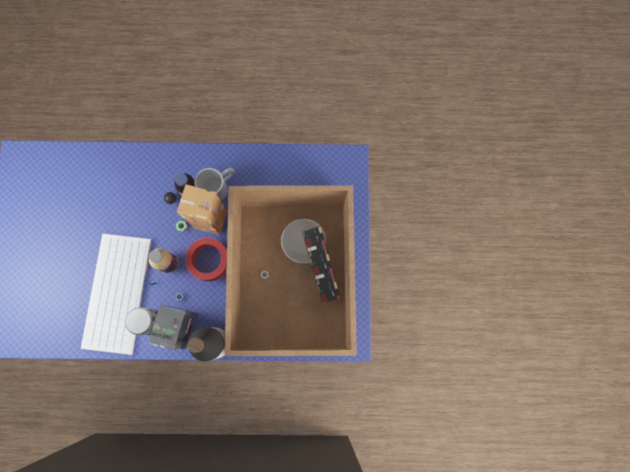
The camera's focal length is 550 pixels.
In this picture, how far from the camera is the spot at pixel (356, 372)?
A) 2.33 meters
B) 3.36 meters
A)
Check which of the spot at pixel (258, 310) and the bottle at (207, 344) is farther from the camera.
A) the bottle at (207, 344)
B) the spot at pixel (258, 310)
B)
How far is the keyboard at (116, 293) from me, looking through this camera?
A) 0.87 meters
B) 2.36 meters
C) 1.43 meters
C)
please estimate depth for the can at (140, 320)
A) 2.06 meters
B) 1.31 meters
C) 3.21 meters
B)
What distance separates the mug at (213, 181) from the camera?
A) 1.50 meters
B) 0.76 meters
A)
